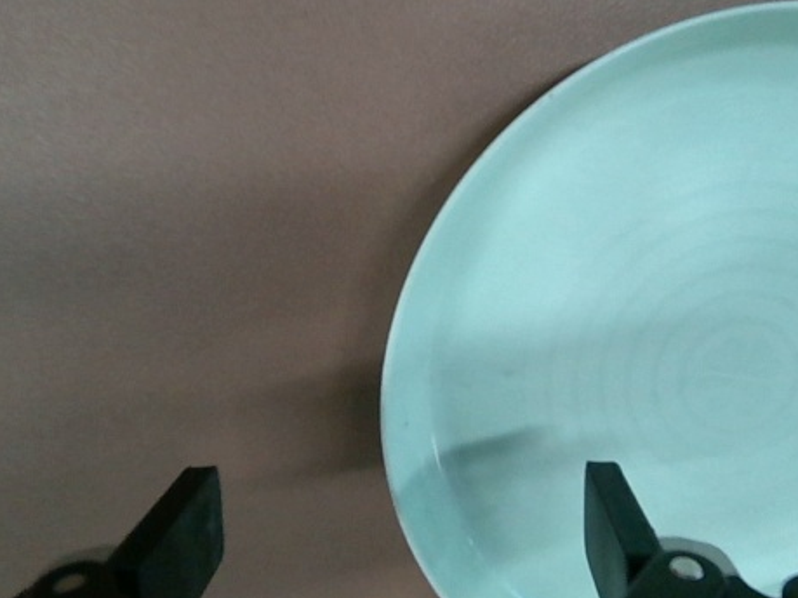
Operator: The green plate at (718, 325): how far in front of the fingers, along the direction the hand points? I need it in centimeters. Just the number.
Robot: 0.9
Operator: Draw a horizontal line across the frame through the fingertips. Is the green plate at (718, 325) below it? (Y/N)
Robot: N.
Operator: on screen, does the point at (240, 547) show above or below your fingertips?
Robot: Below.
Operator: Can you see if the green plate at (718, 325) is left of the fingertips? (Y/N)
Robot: N.
